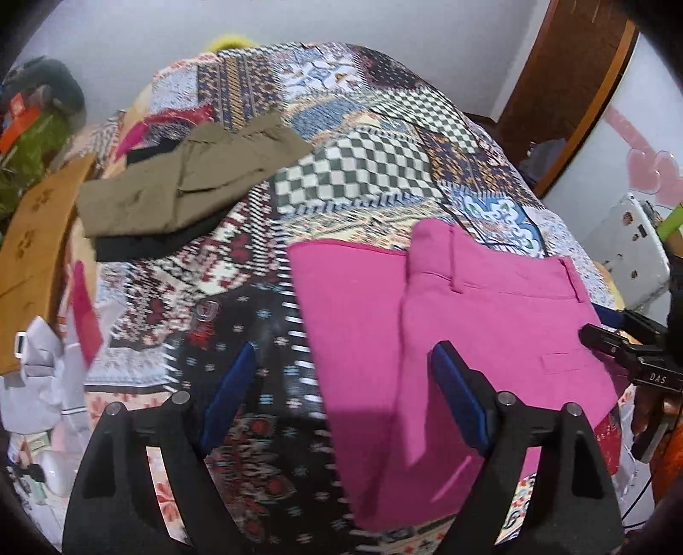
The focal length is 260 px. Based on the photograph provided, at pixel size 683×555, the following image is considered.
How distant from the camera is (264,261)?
0.206 m

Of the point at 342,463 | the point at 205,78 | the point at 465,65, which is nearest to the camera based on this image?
the point at 342,463

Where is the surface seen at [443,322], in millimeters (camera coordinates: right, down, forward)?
(56, 26, 137)

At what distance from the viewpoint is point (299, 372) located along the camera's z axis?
0.457ft

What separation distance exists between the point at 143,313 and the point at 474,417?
30.4cm

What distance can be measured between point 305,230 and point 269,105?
1.350ft

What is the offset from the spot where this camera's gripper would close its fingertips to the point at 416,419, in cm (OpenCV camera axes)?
(3.6, 3.4, -2.1)

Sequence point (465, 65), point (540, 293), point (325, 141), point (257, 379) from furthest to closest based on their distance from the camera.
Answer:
point (465, 65)
point (325, 141)
point (540, 293)
point (257, 379)

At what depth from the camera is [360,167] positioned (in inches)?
10.74

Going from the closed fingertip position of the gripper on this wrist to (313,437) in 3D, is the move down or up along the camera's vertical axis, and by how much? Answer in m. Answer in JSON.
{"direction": "down", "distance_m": 0.051}

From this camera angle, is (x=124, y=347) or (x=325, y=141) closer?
(x=124, y=347)

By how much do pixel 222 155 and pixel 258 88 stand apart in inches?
11.50

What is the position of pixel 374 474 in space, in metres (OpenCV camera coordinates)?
(0.016, 0.098, 0.101)

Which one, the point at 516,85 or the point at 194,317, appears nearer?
the point at 194,317

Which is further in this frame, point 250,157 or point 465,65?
point 465,65

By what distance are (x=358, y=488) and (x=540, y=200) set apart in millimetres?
1639

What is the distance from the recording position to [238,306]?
17.4 cm

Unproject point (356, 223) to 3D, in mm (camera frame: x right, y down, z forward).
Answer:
(12, -45, 228)

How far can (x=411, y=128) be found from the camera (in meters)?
0.351

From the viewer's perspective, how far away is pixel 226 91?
43.5cm

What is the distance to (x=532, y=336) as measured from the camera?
0.448 feet

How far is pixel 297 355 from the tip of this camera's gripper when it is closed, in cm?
3.2

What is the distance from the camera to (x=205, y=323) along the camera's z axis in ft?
0.574

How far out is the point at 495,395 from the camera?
0.070 meters

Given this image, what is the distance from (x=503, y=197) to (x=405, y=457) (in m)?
0.432

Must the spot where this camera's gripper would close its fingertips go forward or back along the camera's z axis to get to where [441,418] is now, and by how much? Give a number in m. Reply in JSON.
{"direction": "back", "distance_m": 0.025}

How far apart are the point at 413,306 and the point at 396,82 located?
0.597 metres
